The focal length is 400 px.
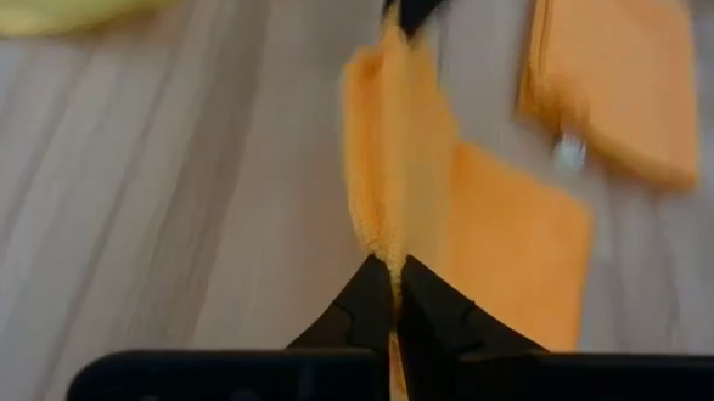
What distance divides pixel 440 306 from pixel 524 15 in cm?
31.2

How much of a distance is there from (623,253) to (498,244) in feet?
0.352

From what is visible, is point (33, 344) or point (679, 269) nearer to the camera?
point (33, 344)

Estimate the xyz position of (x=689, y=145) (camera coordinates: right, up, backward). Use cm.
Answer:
(24.9, 4.2, -29.0)

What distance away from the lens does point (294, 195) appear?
20.1 centimetres

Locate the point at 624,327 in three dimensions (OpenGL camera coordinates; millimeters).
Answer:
(161, -76, -231)

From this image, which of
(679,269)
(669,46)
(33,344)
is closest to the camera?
(33,344)

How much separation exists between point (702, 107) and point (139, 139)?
0.437 metres

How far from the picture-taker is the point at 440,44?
27.2 cm

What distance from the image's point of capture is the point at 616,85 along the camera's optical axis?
0.297m

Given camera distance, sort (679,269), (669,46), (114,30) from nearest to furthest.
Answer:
(114,30)
(679,269)
(669,46)

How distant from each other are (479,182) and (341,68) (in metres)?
0.106

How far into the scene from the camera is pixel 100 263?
6.52 inches

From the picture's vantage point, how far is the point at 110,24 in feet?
0.674

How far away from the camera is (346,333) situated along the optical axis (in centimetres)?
6.2

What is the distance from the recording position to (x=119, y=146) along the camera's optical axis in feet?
0.606

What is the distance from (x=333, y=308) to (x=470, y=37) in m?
0.266

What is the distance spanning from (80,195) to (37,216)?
18 mm

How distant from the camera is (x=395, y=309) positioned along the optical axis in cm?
8.7

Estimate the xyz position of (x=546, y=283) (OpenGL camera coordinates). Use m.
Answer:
(0.102, -0.045, -0.209)

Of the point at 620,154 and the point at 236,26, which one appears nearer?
the point at 236,26

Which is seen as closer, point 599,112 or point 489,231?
point 489,231

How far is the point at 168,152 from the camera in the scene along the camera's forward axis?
190 millimetres
